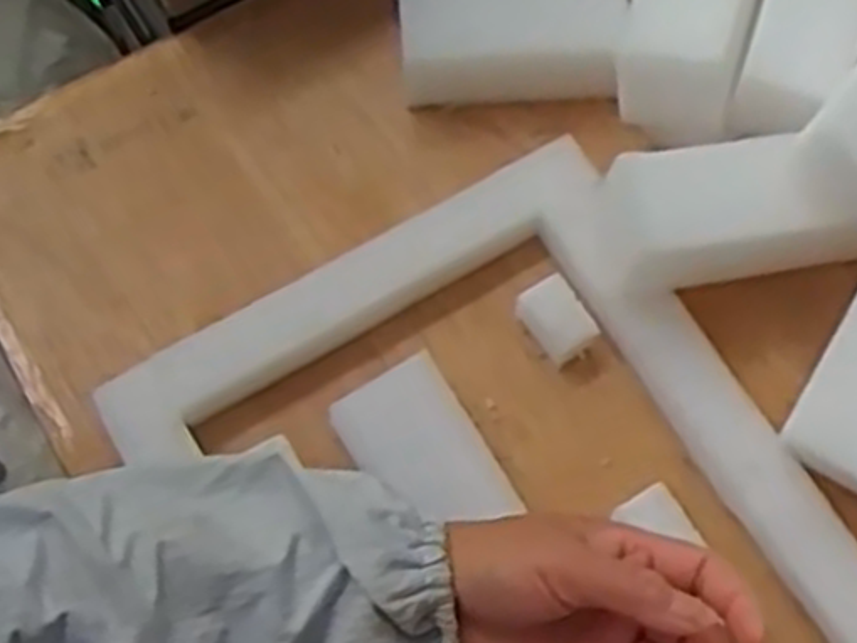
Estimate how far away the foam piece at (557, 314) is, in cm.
56.4
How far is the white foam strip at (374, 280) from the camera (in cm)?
56.6
